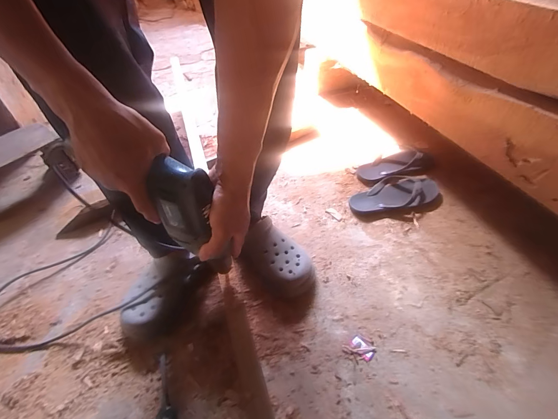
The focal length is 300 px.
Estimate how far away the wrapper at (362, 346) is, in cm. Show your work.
Edges: (353, 336), (372, 357)
True span ≈ 5.4 cm
Span in the image = √((372 - 353)² + (357 - 336)²) = 28 px
Depth = focal length · true span / span in the image = 300 · 5.4 / 28 = 57.9 cm
